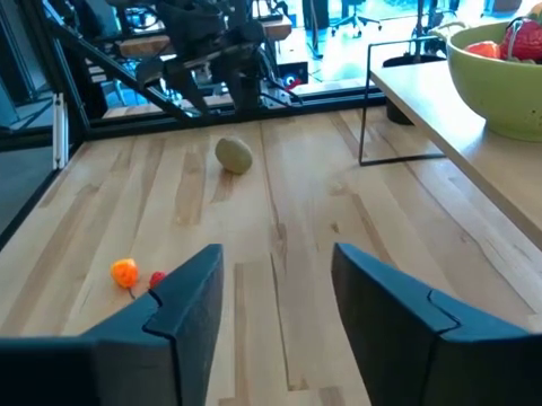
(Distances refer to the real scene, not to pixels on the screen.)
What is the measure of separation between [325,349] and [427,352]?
29.2 centimetres

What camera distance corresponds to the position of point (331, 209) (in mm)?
502

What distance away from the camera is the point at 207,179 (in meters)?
0.592

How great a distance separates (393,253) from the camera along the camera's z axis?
425mm

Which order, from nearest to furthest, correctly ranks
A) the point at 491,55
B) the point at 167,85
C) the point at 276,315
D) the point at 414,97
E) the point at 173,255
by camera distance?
the point at 491,55
the point at 276,315
the point at 414,97
the point at 173,255
the point at 167,85

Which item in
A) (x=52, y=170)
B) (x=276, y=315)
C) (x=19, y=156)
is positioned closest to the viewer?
(x=276, y=315)

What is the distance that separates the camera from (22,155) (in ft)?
2.487

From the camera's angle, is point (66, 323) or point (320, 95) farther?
point (320, 95)

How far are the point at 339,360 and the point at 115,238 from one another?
1.069 feet

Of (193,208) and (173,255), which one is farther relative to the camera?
(193,208)

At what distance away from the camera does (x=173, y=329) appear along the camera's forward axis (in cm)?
5.9

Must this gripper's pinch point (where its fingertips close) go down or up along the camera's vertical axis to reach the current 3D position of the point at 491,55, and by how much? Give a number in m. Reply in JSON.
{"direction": "up", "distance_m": 0.129}

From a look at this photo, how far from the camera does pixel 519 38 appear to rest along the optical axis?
0.938ft

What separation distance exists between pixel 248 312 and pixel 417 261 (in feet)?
0.635

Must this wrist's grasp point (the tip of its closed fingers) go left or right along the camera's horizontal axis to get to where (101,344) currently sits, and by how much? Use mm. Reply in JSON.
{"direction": "left", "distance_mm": 22}

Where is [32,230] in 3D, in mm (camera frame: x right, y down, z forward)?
(-349, 40, 517)

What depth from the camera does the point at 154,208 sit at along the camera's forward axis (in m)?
0.539

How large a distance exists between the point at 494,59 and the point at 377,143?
36.2 centimetres

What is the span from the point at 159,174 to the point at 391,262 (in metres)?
0.404

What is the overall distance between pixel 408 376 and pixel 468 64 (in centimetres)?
27.7

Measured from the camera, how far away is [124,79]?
0.700m

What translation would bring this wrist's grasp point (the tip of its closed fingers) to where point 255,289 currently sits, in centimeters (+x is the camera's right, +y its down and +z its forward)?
(-2.2, 7.4, 28.7)

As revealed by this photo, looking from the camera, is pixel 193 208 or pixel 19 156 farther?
pixel 19 156

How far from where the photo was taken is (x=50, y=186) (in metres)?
0.624

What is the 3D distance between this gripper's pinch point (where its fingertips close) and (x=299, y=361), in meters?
0.248

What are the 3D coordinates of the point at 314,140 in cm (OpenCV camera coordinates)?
(7.8, -11.4, 67.5)

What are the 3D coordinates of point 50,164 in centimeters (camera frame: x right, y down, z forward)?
(-43.2, -7.6, 69.5)
